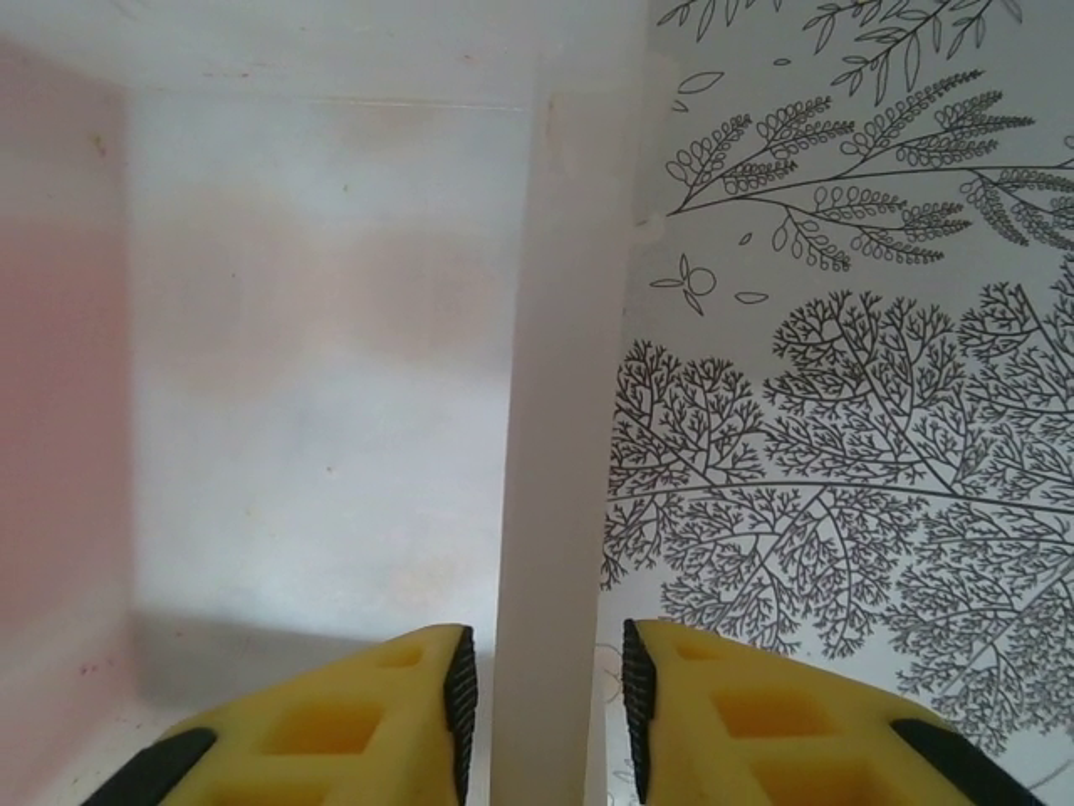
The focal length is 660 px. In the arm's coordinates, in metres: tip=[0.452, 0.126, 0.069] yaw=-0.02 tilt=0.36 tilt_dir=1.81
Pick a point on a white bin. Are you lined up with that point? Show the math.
White bin: at (271, 328)
Going straight down, the gripper lands at: (569, 541)
Offset right in the image ≈ -0.065 m
Offset up in the image ≈ 0.049 m
Image right, in the arm's axes = (cos(yaw), sin(yaw)) = (cos(-0.02), sin(-0.02)) = (1.000, -0.020)
Image up, in the arm's axes = (-sin(yaw), cos(yaw)) = (0.020, 1.000)
Move = offset right × image right + offset up × image up = -0.065 × (1.000, -0.020) + 0.049 × (0.020, 1.000) = (-0.064, 0.050) m
New position = tip + move = (0.452, 0.126) + (-0.064, 0.050) = (0.388, 0.176) m
Distance to move = √((-0.064)² + 0.050²) = 0.081 m
Lined up (within 0.02 m)? 0.081 ≥ 0.02, so no
